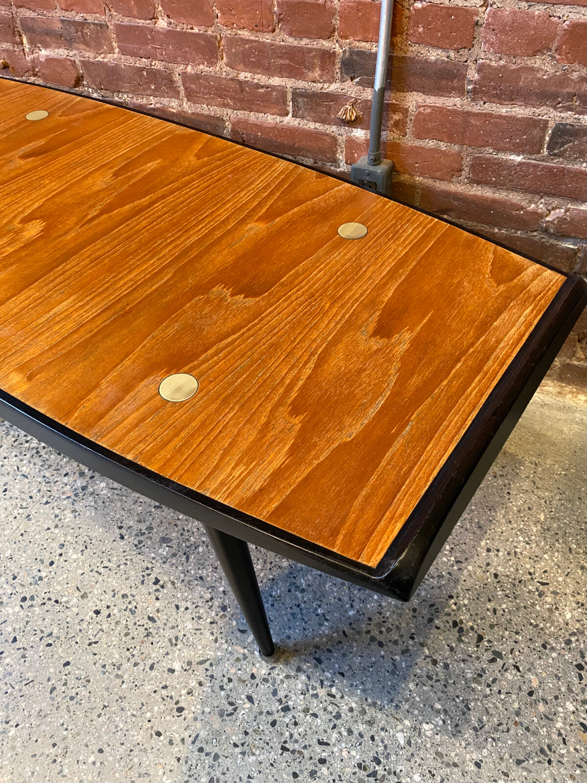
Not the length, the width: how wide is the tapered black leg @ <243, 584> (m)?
0.04
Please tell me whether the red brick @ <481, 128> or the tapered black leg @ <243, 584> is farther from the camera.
red brick
